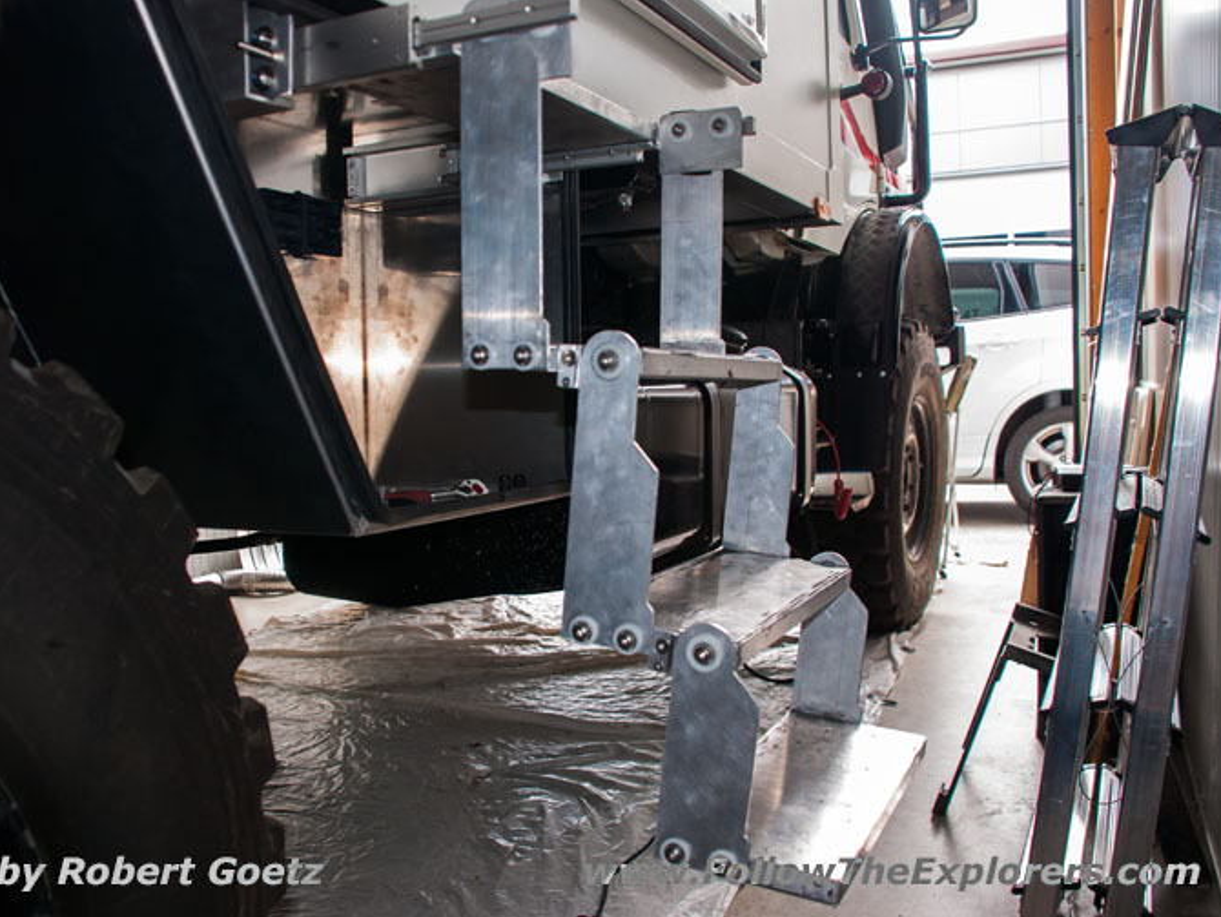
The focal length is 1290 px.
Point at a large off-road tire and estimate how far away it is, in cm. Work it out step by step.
Location: (902, 498)
Edge pixels: (881, 629), (921, 327)
Size in the image = sqrt((921 - 881)^2 + (629 - 327)^2) = 305 px
True size ≈ 107.2 cm
Distance = focal length * true size / size in the image = 1290 * 107.2 / 305 = 453.4 cm
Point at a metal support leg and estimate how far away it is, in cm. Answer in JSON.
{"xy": [1092, 522], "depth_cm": 269.9}
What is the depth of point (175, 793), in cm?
191.2
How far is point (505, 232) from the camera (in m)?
2.228
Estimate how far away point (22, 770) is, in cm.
180.2
